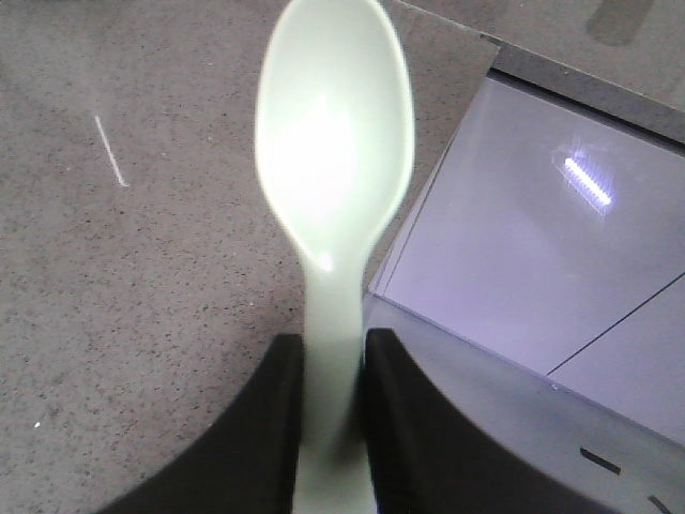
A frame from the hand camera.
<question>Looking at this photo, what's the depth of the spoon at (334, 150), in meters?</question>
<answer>0.139</answer>
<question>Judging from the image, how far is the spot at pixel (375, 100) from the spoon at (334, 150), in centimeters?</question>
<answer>1.7</answer>
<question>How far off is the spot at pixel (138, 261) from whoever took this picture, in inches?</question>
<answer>17.0</answer>
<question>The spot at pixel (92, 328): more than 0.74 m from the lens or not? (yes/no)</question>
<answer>no</answer>
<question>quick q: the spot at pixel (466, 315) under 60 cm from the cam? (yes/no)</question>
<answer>no</answer>
